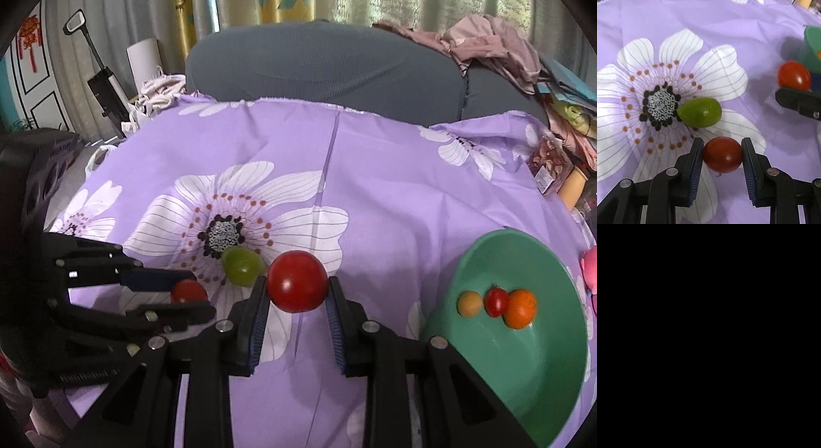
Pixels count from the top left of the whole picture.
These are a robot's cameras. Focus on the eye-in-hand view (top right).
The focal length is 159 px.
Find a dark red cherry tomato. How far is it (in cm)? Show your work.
Position in the image: (723, 158)
Opposite edges: (722, 136), (722, 173)
Apparent size = 173 - 136 = 37 px
Physical size ≈ 2.6 cm
Depth = focal length * physical size / apparent size = 159 * 2.6 / 37 = 11.2 cm
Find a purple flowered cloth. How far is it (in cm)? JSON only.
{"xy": [750, 32], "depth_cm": 28.9}
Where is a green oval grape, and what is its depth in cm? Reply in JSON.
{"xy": [700, 113], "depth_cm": 15.8}
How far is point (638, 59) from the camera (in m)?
0.173
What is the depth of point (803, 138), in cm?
18.3
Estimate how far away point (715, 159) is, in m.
0.103
